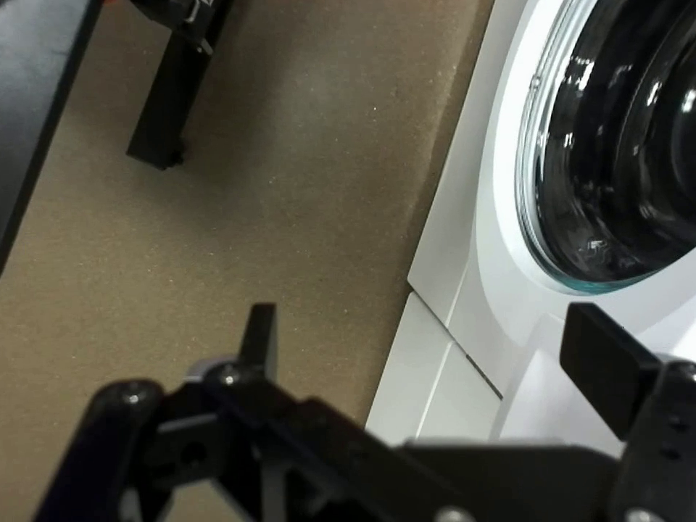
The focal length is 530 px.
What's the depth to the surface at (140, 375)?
1017 millimeters

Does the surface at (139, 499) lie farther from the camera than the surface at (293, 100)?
No

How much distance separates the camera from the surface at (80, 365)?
1000 millimeters

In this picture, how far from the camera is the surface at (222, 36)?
906 millimeters

